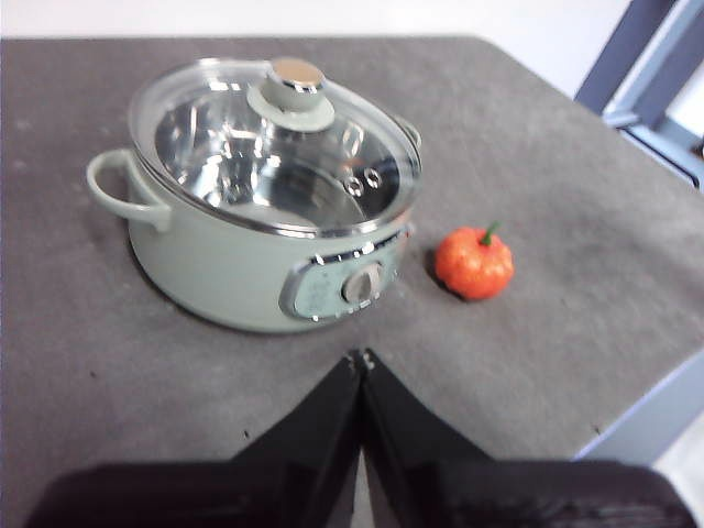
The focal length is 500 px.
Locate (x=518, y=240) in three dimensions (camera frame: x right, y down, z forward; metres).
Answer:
(0.203, -0.031, 0.640)

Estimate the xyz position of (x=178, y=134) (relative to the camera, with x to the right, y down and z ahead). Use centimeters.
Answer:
(-15.3, -11.0, 42.5)

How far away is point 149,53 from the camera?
71.6cm

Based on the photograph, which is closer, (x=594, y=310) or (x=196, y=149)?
(x=196, y=149)

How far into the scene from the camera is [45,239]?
0.452 meters

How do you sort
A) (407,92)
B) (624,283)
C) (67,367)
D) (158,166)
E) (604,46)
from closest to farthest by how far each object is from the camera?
(158,166) → (67,367) → (624,283) → (407,92) → (604,46)

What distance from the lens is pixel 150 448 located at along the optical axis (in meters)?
0.355

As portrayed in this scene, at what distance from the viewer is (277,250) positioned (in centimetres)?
34.5

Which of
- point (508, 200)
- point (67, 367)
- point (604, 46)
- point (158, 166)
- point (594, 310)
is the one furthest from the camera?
point (604, 46)

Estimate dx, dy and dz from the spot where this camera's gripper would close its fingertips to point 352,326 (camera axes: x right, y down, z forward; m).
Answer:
(-0.007, 0.032, 0.342)

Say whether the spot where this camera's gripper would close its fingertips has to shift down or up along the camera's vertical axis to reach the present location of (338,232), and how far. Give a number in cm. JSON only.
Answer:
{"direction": "up", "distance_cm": 5.0}

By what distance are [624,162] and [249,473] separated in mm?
976

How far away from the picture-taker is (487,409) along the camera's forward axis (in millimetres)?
450

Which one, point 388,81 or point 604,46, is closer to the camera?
point 388,81

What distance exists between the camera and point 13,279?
16.39 inches

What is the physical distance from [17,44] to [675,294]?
0.914 m

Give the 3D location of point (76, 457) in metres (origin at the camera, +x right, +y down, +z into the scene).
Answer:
(-0.191, 0.130, 0.338)

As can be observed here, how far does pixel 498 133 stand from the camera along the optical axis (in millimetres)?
836

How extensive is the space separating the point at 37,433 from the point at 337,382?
329 mm

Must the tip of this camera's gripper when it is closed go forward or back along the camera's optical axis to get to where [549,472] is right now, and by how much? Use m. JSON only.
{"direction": "back", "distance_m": 0.077}

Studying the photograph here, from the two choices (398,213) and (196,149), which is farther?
(196,149)

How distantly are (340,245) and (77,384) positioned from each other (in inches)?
8.66

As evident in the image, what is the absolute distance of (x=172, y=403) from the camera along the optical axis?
38.0 centimetres

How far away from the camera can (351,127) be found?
1.604ft

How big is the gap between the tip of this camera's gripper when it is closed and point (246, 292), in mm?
256

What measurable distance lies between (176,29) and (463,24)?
675 millimetres
